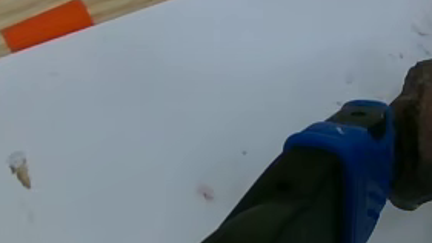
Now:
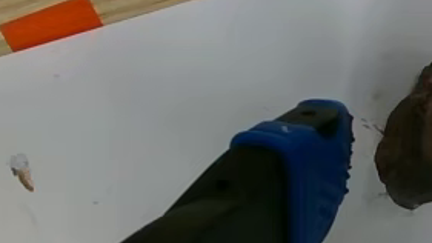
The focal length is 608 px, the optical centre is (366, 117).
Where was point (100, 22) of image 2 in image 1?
[92, 21]
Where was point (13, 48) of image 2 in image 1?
[11, 50]
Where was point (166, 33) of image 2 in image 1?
[154, 30]
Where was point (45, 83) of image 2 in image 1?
[42, 83]
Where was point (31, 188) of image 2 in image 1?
[28, 185]
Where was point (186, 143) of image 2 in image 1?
[174, 135]
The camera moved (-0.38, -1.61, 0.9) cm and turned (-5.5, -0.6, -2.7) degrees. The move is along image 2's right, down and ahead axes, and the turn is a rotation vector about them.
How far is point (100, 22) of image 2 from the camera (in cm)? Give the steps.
Match in image 1: (92, 21)
Lens distortion: small
Without the rotation = (92, 21) rotated by (5.5, 0.6, 2.7) degrees = (100, -52)
Parallax in y = -52 - 22 = -74 px
Pixels from centre = -52 - 117 = -169 px
Depth = (focal length * move down - pixels from centre * move ahead) / parallax = (608 * (-1.61) - (-169) * 0.9) / (-74) = (-978.88 - (-152.1)) / (-74) = -826.78 / (-74) = 11.2 cm
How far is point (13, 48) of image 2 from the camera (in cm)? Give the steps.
Match in image 1: (11, 50)
Lens distortion: too large to triangulate
Estimated depth: about 11.7 cm
